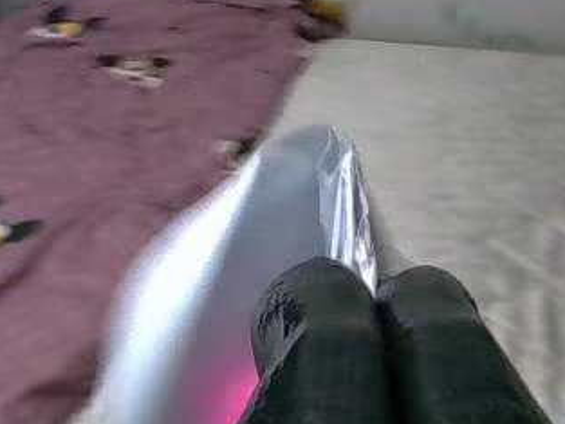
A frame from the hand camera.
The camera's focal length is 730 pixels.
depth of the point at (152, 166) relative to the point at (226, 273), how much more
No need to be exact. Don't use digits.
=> Eighty-two centimetres.
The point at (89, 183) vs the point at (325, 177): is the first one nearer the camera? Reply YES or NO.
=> NO.
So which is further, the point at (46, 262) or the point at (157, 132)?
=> The point at (157, 132).
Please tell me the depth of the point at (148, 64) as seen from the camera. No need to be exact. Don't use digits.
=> One hundred twenty-one centimetres.
